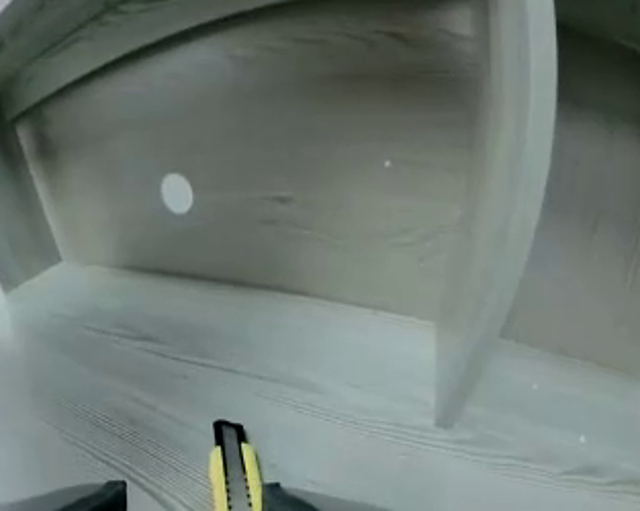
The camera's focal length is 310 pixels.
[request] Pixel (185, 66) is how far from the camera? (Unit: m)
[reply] About 0.281 metres.
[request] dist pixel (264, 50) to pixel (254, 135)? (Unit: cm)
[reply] Somewhere around 7.8 centimetres.
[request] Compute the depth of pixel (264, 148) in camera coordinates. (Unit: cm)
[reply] About 30.1 centimetres from the camera.
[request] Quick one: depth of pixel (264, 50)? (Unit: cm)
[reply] 26.3 centimetres or so.
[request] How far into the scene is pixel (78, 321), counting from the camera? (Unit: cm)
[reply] Close to 27.4 centimetres.
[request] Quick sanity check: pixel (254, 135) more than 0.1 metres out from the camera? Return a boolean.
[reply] true
